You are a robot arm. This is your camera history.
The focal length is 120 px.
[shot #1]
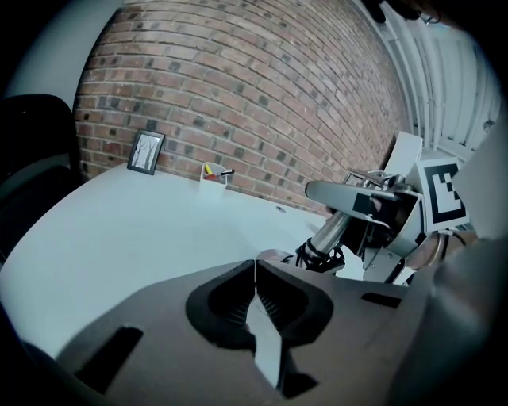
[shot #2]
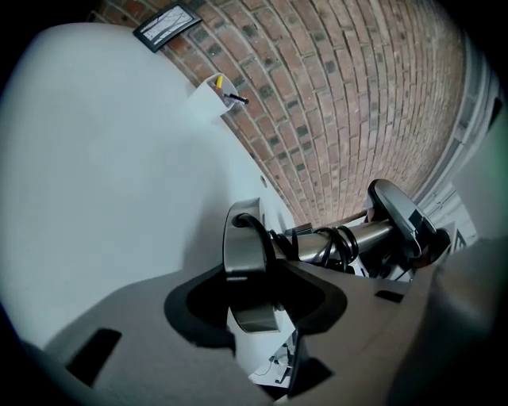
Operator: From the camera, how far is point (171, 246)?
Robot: roughly 0.110 metres
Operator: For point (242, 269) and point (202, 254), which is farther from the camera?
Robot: point (202, 254)
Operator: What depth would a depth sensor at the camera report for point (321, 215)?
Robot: roughly 1.012 metres
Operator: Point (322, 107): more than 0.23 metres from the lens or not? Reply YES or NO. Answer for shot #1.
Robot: YES
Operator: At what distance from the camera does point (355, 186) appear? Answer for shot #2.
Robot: roughly 0.705 metres
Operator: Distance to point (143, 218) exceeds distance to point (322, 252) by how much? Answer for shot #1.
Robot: roughly 0.056 metres
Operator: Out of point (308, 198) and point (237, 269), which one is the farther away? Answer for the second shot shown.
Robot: point (308, 198)
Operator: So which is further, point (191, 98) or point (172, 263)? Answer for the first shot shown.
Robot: point (191, 98)
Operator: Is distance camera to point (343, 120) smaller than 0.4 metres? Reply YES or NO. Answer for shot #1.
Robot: NO
